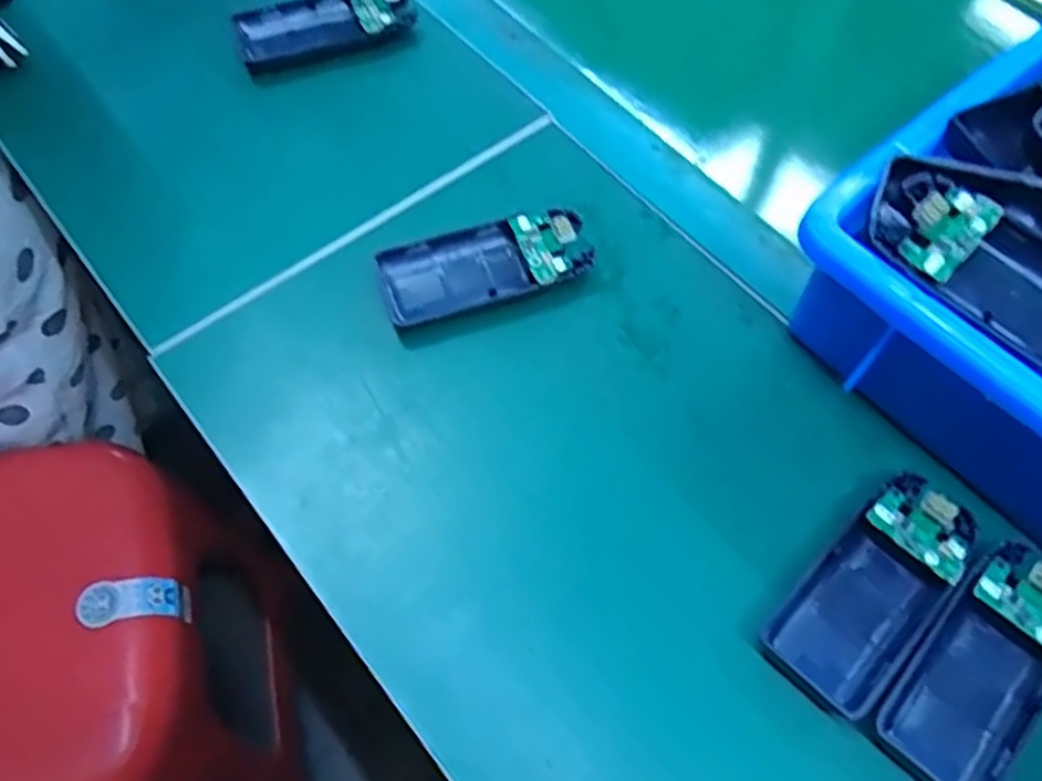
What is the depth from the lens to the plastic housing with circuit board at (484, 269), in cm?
39.5
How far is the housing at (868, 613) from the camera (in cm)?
32.6
